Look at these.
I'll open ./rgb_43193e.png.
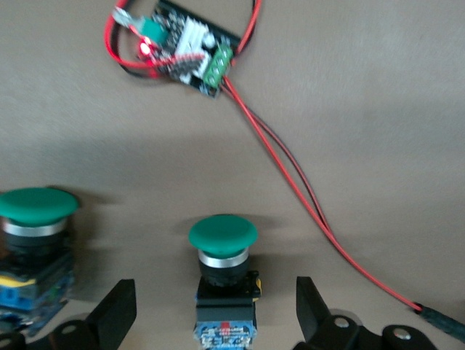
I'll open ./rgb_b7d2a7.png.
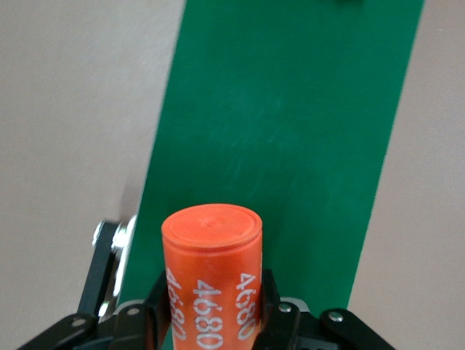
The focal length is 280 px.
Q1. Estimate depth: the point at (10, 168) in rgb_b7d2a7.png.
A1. In camera coordinates, the point at (10, 168) in rgb_b7d2a7.png has a depth of 0.214 m.

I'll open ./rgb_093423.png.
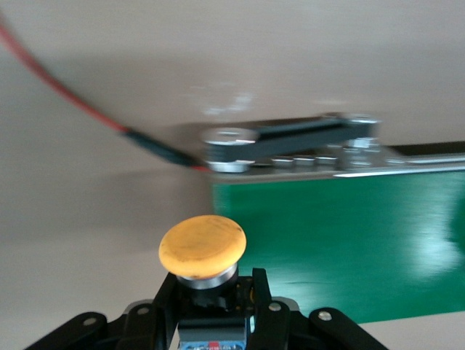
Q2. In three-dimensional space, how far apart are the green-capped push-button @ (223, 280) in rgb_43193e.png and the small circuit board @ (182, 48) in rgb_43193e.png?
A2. The distance separating the green-capped push-button @ (223, 280) in rgb_43193e.png and the small circuit board @ (182, 48) in rgb_43193e.png is roughly 0.127 m.

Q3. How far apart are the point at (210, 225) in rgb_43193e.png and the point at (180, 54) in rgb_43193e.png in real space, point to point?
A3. From the point at (210, 225) in rgb_43193e.png to the point at (180, 54) in rgb_43193e.png it is 0.095 m.

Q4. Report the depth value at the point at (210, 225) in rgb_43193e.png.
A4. The point at (210, 225) in rgb_43193e.png sits 0.164 m from the camera.

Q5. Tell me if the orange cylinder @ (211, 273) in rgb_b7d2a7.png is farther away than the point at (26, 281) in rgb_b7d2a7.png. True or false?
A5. false

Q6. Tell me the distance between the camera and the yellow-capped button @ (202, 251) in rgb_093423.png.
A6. Along the camera's viewing axis, the yellow-capped button @ (202, 251) in rgb_093423.png is 0.116 m out.

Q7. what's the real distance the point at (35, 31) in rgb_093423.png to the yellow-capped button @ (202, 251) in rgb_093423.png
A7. distance from the point at (35, 31) in rgb_093423.png to the yellow-capped button @ (202, 251) in rgb_093423.png is roughly 0.181 m

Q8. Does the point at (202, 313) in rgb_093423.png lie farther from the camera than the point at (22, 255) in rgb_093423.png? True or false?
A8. false

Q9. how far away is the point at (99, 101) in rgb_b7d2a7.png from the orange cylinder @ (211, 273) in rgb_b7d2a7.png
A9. Straight-line distance, the orange cylinder @ (211, 273) in rgb_b7d2a7.png to the point at (99, 101) in rgb_b7d2a7.png: 0.177 m.

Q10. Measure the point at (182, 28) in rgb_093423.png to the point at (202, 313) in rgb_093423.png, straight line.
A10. distance from the point at (182, 28) in rgb_093423.png to the point at (202, 313) in rgb_093423.png is roughly 0.175 m

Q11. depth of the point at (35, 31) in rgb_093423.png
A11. The distance between the lens and the point at (35, 31) in rgb_093423.png is 0.180 m.

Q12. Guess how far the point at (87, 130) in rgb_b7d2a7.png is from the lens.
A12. Seen from the camera, the point at (87, 130) in rgb_b7d2a7.png lies at a depth of 0.221 m.

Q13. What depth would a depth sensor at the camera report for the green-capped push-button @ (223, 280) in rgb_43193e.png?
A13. The range from the camera to the green-capped push-button @ (223, 280) in rgb_43193e.png is 0.157 m.

